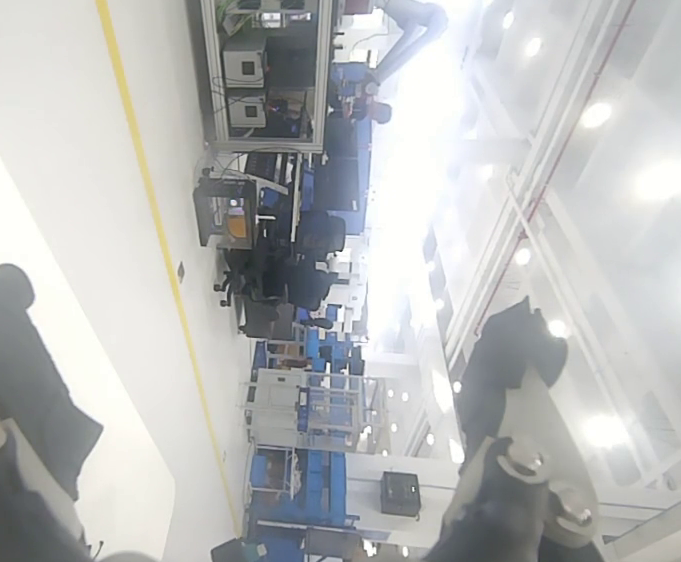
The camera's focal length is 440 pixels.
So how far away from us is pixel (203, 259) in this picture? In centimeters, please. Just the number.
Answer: 334.3
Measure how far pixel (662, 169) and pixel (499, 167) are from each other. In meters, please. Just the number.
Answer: 2.230
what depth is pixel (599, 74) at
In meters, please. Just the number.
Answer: 6.554
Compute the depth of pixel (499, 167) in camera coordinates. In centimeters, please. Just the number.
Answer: 756.9
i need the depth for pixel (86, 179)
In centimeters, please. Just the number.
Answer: 162.6
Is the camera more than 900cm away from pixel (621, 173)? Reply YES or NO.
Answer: NO
